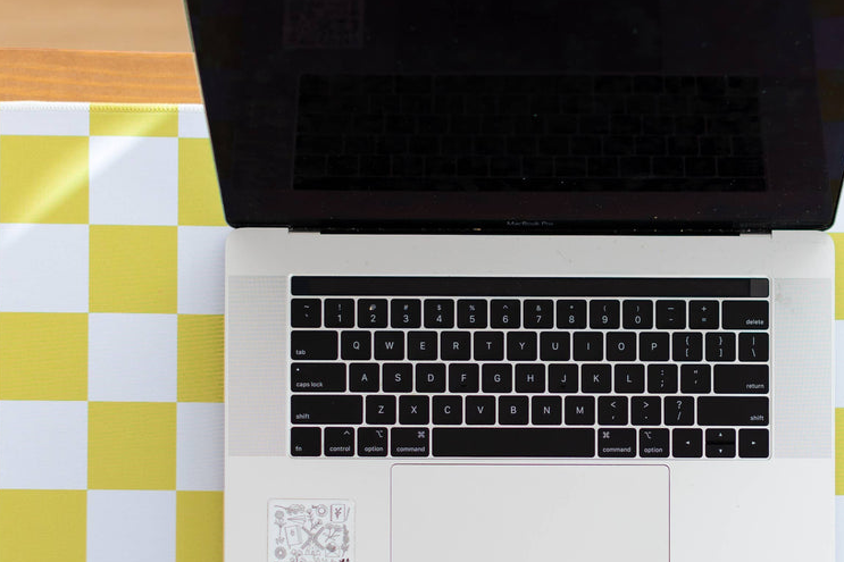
- From the camera, how far is the laptop screen seen at [532, 92]?
- Approx. 22.8in
- The laptop seen at [532, 298] — depth?
- Approx. 25.9in
